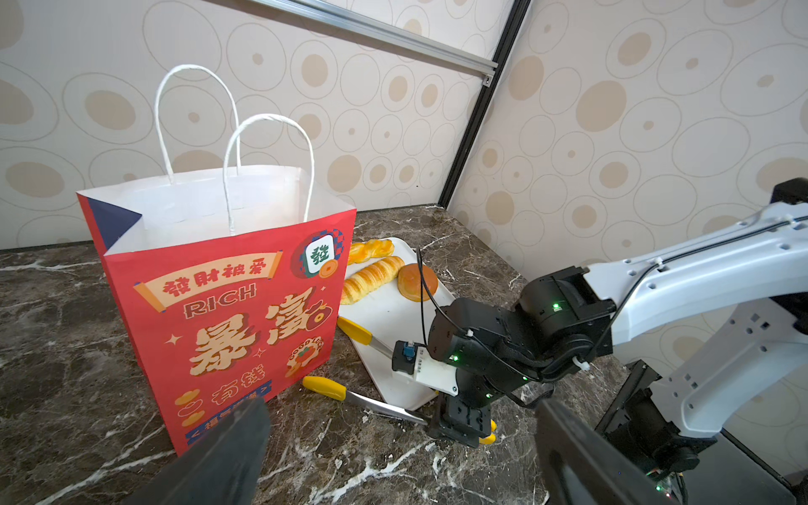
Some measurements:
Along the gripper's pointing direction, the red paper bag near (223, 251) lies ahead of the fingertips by 133 mm.
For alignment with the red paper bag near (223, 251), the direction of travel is left.
